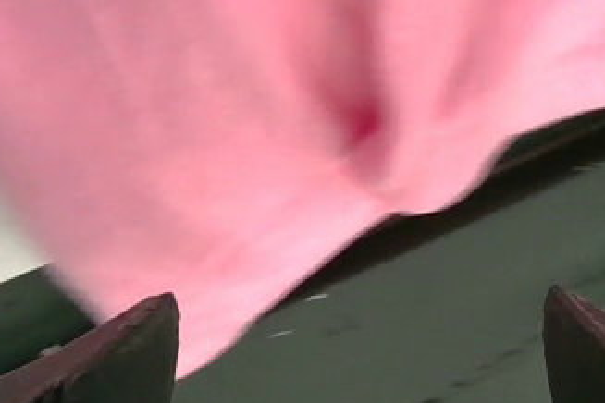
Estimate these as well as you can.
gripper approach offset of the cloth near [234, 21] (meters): 0.06
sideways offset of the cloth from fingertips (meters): left: 0.03
